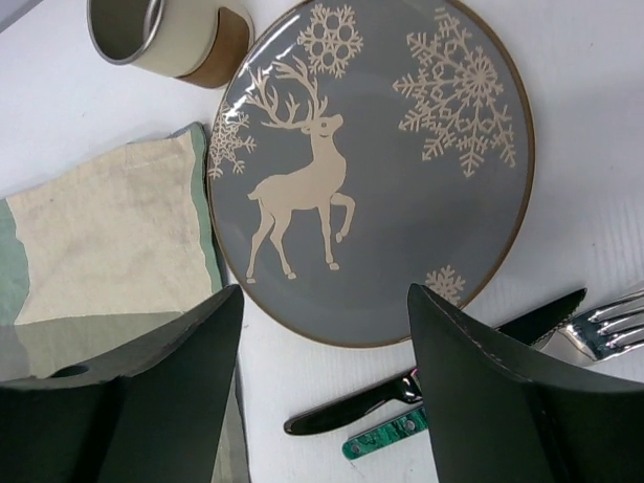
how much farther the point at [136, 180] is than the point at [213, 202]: 0.048 meters
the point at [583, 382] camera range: 0.063 meters
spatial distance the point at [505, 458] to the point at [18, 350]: 0.589 meters
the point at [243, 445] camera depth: 0.321 meters
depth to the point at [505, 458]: 0.069 meters
